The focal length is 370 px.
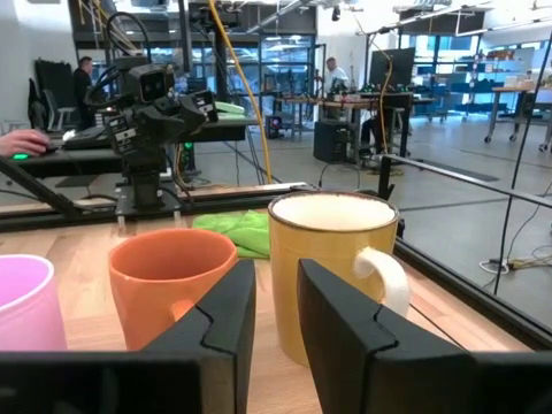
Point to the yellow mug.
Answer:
(329,265)

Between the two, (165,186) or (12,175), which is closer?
(12,175)

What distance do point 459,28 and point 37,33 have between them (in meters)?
5.686

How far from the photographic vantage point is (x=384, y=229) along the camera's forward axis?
263 millimetres

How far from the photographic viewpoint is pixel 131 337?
0.239 metres

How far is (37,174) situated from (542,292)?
8.327ft

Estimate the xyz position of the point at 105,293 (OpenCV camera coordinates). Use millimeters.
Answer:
(-225, 114, 471)

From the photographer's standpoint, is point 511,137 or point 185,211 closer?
point 185,211

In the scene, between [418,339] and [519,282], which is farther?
[519,282]

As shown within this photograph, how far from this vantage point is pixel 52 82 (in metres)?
4.897

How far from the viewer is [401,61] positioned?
13.850 ft

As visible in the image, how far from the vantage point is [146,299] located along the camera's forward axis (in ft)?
0.725

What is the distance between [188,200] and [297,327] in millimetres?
594

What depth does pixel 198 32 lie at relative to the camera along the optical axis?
4.642ft

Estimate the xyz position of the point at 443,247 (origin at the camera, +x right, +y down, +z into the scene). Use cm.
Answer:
(115.7, 28.5, 267.6)

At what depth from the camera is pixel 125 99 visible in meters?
0.580

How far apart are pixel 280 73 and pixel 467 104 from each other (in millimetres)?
2599

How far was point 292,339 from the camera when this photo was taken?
0.293 m
